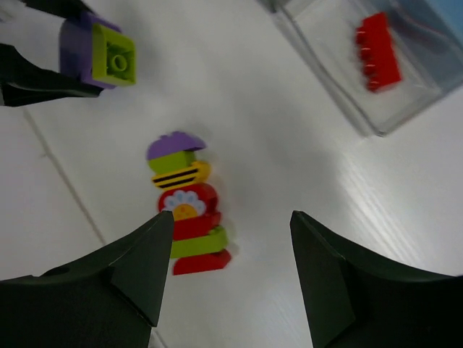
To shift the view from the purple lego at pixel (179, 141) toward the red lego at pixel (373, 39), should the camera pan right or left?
Right.
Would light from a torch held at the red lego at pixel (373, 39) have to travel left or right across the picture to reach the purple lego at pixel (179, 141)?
Left.
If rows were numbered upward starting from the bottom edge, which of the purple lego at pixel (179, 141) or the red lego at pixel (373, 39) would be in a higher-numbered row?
The red lego.
